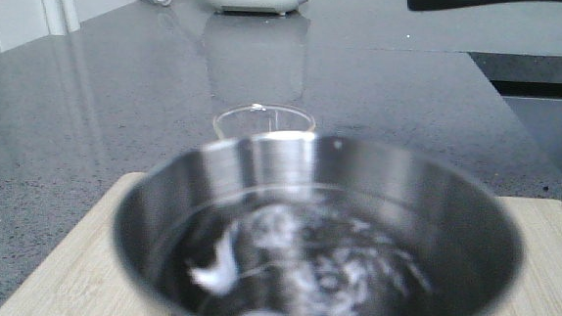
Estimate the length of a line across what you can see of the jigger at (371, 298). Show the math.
True span ≈ 5.8 cm
Opposite edges: (146, 298), (500, 298)
Apparent span = 500 - 146 = 354 px
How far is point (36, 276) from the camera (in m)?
0.223
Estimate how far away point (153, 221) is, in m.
0.097
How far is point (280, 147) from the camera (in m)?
0.118
